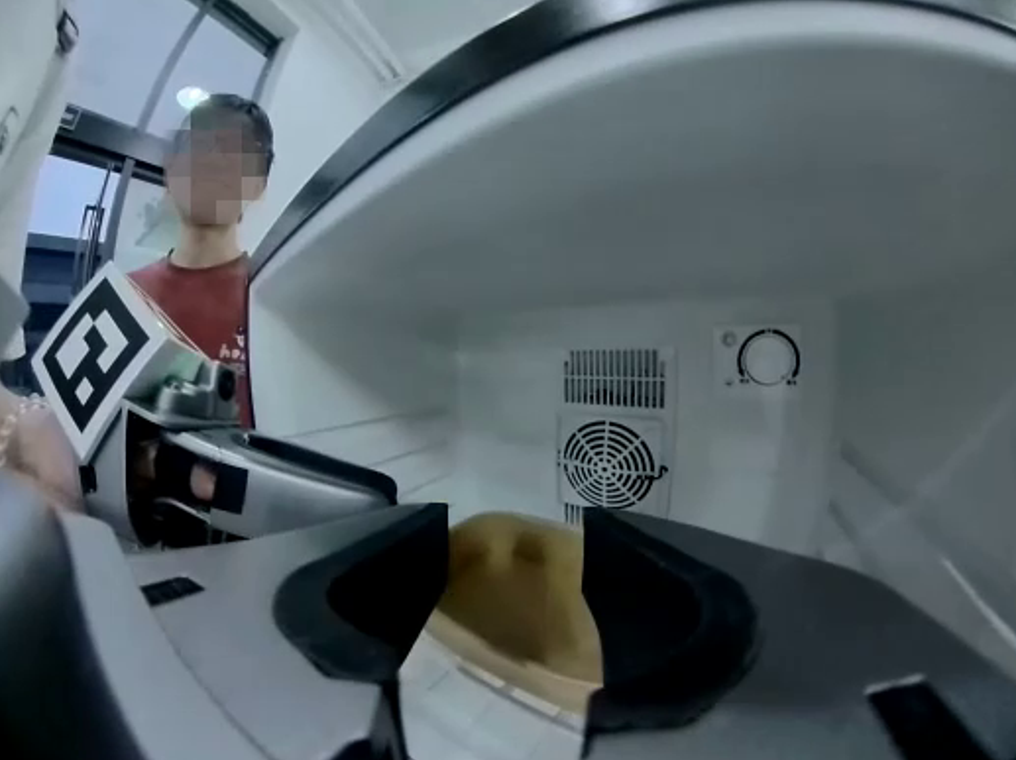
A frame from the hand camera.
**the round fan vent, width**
Just about 3.2 inches.

